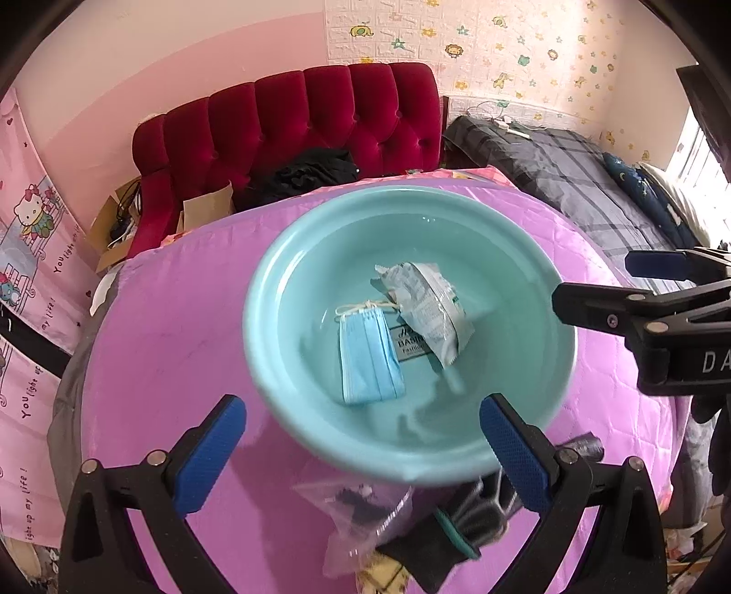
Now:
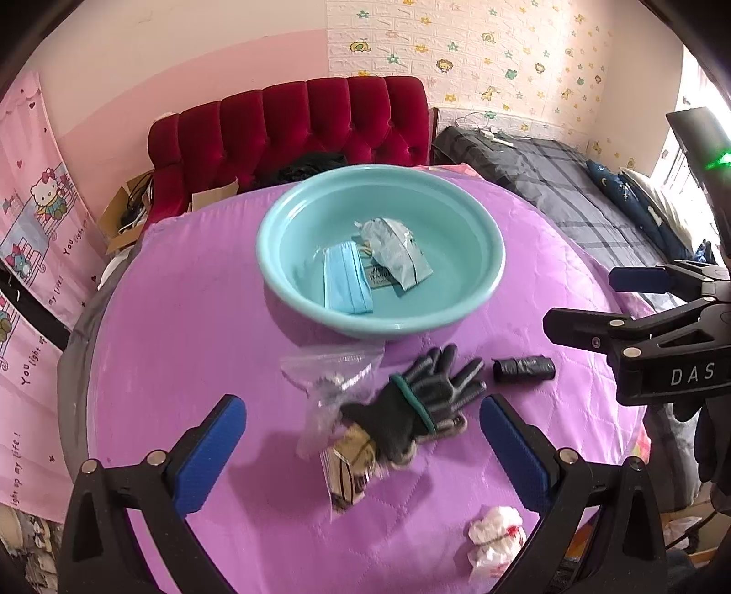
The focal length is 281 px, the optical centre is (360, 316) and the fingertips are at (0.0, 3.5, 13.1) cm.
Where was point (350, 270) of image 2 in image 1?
[375, 349]
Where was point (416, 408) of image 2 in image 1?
[459, 547]
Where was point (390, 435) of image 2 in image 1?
[429, 575]
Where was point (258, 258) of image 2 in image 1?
[247, 351]
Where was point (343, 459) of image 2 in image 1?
[376, 590]
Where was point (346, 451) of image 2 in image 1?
[379, 577]
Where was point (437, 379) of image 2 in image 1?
[486, 505]
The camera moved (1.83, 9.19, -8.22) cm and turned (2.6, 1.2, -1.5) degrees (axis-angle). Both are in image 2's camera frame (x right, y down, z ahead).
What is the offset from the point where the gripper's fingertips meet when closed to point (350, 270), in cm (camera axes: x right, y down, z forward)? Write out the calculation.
Match in image 1: (375, 349)
Lens distortion: small
Without the rotation = (375, 349) rotated by (-2.6, -1.2, 1.5) degrees = (368, 362)
Disparity in y = 362 − 270 = 92 px
Pixels from centre = 362 − 316 = 46 px
Depth = (focal length × move down − pixels from centre × move ahead) ÷ disparity = (281 × 9.19 − 46 × (-8.22)) ÷ 92 = (2582.39 − (-378.12)) ÷ 92 = 2960.51 ÷ 92 = 32.2 cm
Right of the camera = (x − centre x) × depth ÷ focal length = (350 − 360) × 32.2 ÷ 281 = -1.1 cm
Down from the camera = (y − centre y) × depth ÷ focal length = (270 − 316) × 32.2 ÷ 281 = -5.3 cm
Offset = (right, down, depth) − fingertips = (-1.1, -5.3, 32.2) − (0.0, 3.5, 13.1) = (-1.1, -8.8, 19.1) cm
Is that point where the fingertips would close? no
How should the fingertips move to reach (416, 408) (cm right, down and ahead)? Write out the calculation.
Match in image 1: (459, 547)
Lens distortion: too large to triangulate
Depth by eye ≈ 20.4 cm
Right of the camera ≈ 4.3 cm
Down from the camera ≈ 7.1 cm
Offset = (right, down, depth) − fingertips = (4.3, 7.1, 20.4) − (0.0, 3.5, 13.1) = (4.3, 3.6, 7.3) cm
Is that point where the fingertips would close? no
